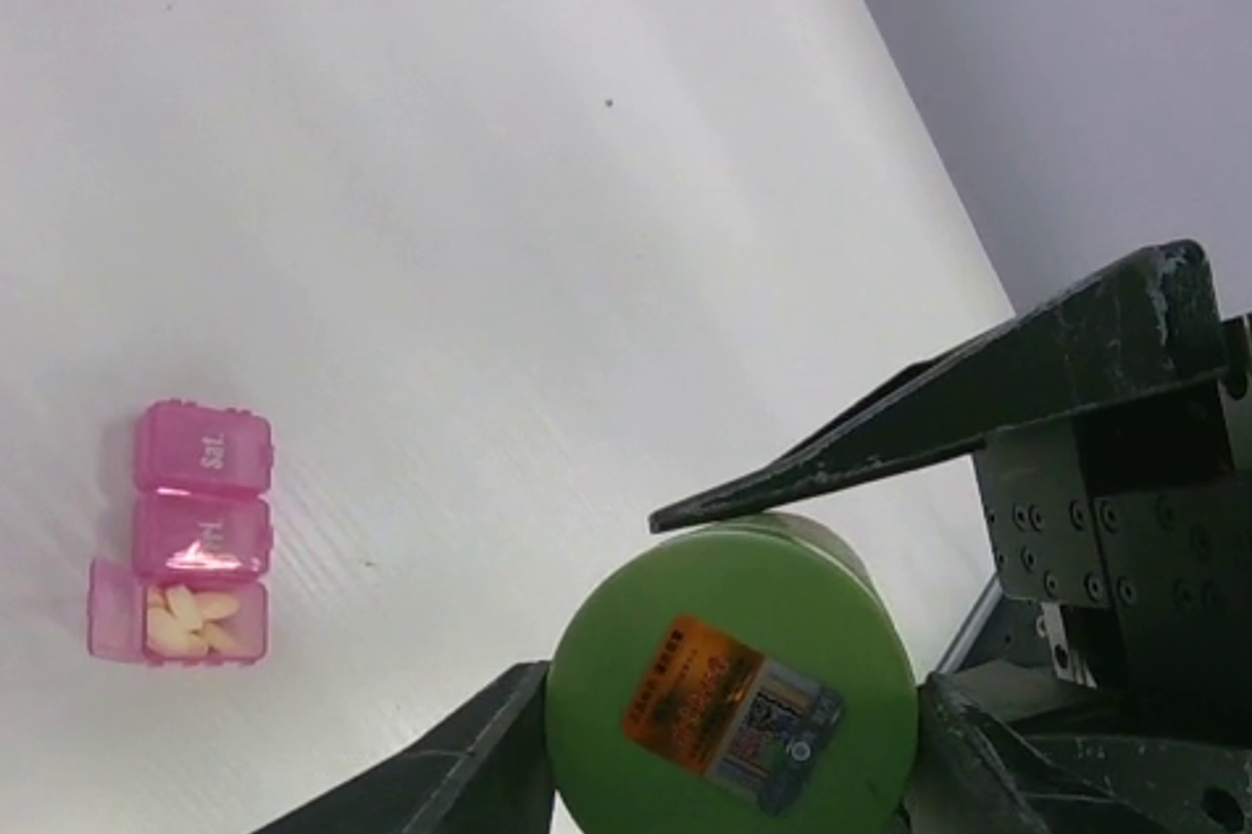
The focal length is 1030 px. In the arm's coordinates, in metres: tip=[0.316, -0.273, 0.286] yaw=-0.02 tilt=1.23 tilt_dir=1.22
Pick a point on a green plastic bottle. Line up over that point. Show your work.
Green plastic bottle: pixel (735, 698)
Where the gripper would land: (727, 699)
Offset right in the image ≈ -0.009 m
Offset up in the image ≈ -0.001 m
Image right, in the arm's axes = (cos(yaw), sin(yaw)) = (cos(-0.02), sin(-0.02)) = (1.000, -0.020)
Image up, in the arm's axes = (-sin(yaw), cos(yaw)) = (0.020, 1.000)
Move = offset right × image right + offset up × image up = -0.009 × (1.000, -0.020) + (-0.001) × (0.020, 1.000) = (-0.009, -0.001) m
New position = tip + move = (0.316, -0.273) + (-0.009, -0.001) = (0.307, -0.274) m
Distance to move = √((-0.009)² + (-0.001)²) = 0.009 m
Already lined up (within 0.02 m)? 0.009 < 0.02, so yes
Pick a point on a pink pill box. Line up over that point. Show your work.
Pink pill box: pixel (195, 448)
Where the gripper would land: (727, 699)
Offset right in the image ≈ -0.022 m
Offset up in the image ≈ 0.099 m
Image right, in the arm's axes = (cos(yaw), sin(yaw)) = (cos(-0.02), sin(-0.02)) = (1.000, -0.020)
Image up, in the arm's axes = (-sin(yaw), cos(yaw)) = (0.020, 1.000)
Move = offset right × image right + offset up × image up = -0.022 × (1.000, -0.020) + 0.099 × (0.020, 1.000) = (-0.020, 0.099) m
New position = tip + move = (0.316, -0.273) + (-0.020, 0.099) = (0.296, -0.174) m
Distance to move = √((-0.020)² + 0.099²) = 0.101 m
Already lined up (within 0.02 m)? 0.101 ≥ 0.02, so no
